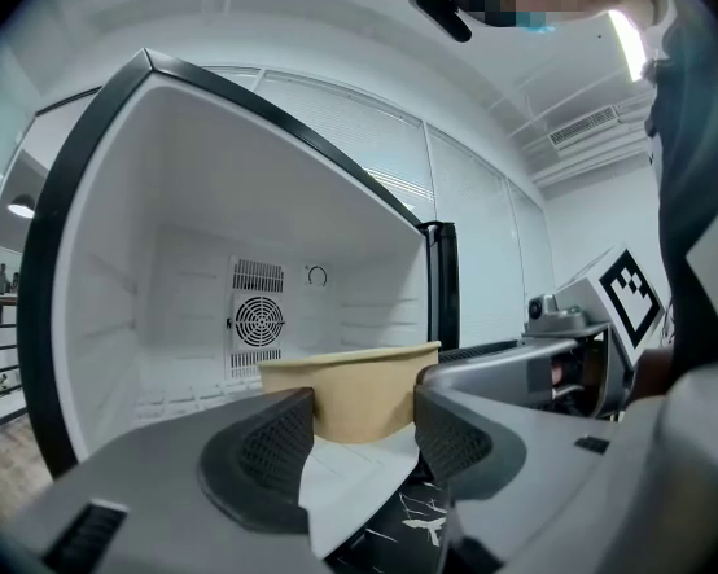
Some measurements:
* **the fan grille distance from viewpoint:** 29.3 cm.
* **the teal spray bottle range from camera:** Not in frame.
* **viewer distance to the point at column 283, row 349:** 33.0 cm.
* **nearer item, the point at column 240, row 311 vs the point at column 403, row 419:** The point at column 403, row 419.
